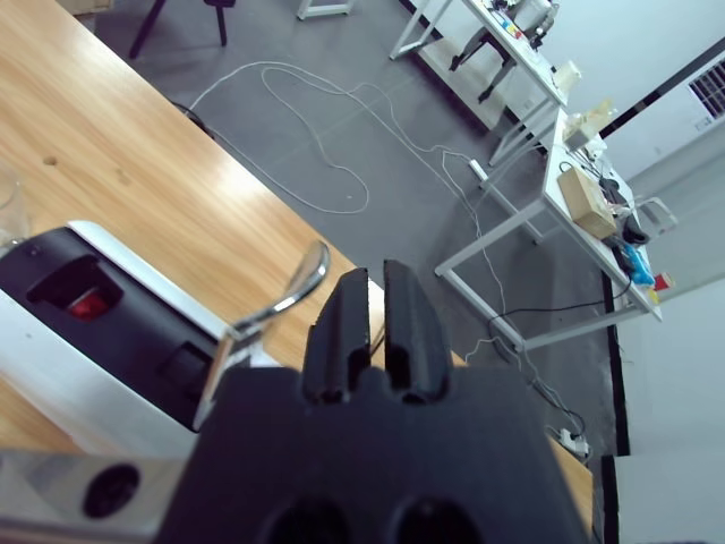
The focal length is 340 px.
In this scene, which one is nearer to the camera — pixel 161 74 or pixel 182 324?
pixel 182 324

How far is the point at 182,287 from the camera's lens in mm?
437

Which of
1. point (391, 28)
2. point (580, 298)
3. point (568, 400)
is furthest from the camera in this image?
point (391, 28)

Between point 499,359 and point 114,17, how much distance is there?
2509mm

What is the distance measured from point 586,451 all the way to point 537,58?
282.2 cm

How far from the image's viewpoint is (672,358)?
7.419ft

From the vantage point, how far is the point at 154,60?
1.51 metres

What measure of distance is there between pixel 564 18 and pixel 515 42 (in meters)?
1.33

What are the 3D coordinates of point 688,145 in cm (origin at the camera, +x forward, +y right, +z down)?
(333.4, 323.0, -145.4)

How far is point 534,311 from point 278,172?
6.199ft

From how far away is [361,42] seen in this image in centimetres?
273.4

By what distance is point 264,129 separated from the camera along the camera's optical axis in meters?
1.70

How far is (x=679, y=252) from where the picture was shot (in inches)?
113.20

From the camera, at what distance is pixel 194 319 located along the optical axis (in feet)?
0.74

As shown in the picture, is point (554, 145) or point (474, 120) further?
point (474, 120)

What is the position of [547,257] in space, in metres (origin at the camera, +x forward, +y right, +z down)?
(2.867, 1.501, -0.258)

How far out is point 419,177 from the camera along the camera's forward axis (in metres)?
2.32
